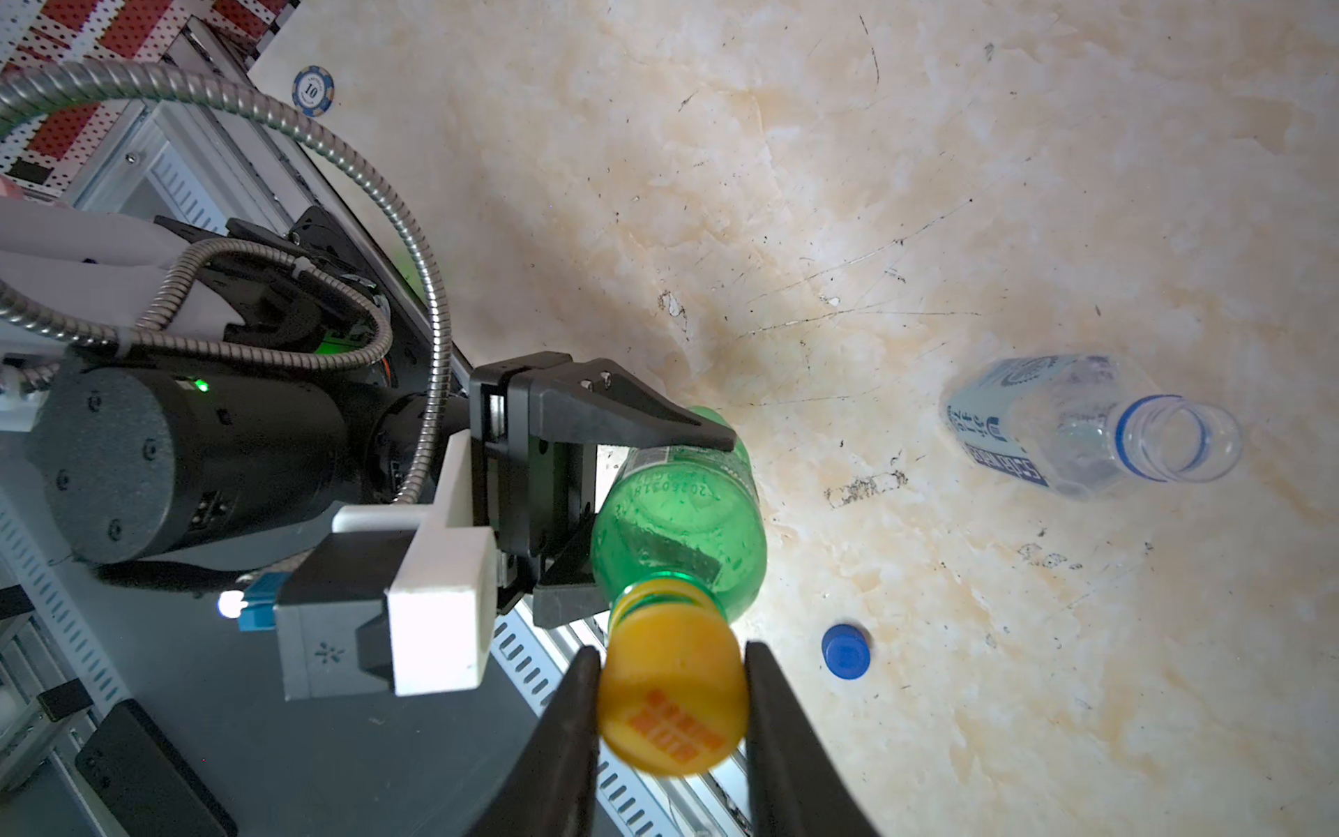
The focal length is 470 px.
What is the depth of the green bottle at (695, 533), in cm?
15.7
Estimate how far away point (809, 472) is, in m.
0.35
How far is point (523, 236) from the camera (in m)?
0.38
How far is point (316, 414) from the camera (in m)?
0.19
